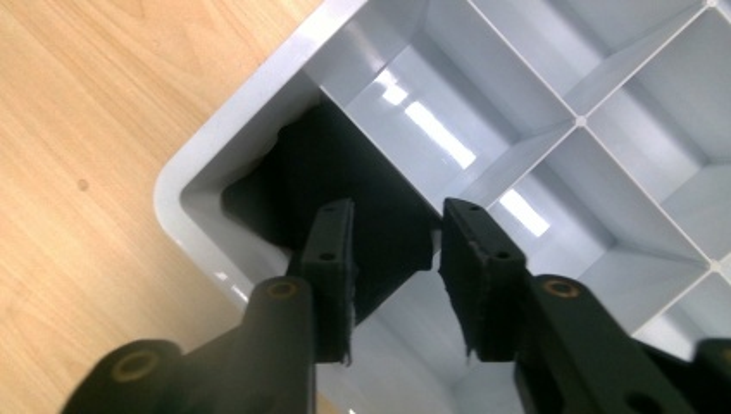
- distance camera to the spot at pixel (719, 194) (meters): 0.162
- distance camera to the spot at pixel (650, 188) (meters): 0.187
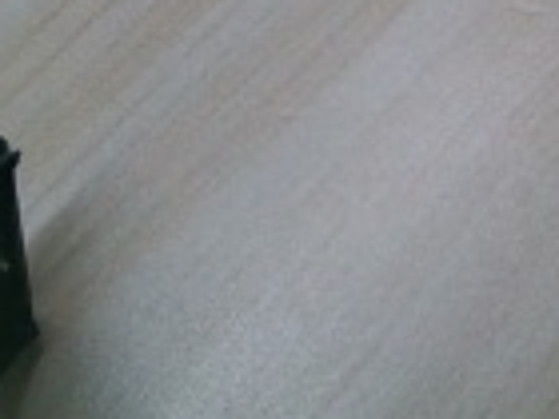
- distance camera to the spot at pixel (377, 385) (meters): 0.096
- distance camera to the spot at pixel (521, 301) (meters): 0.098
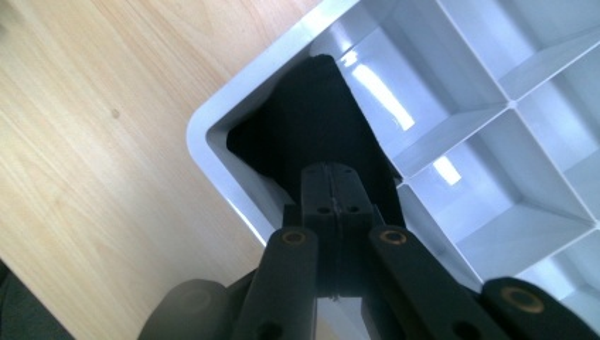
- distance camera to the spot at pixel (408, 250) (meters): 0.066
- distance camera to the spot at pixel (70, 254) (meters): 0.233
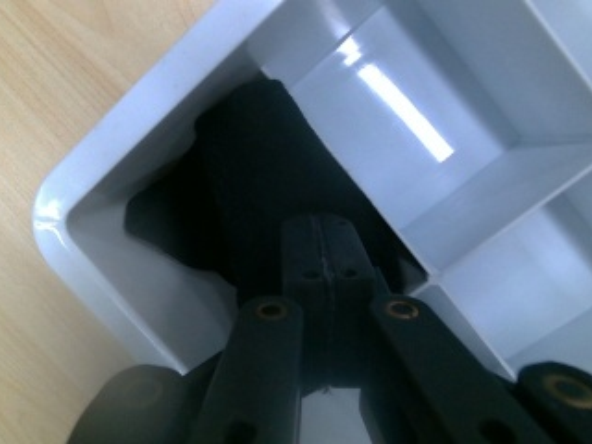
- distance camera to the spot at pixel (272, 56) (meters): 0.106
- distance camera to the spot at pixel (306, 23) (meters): 0.101
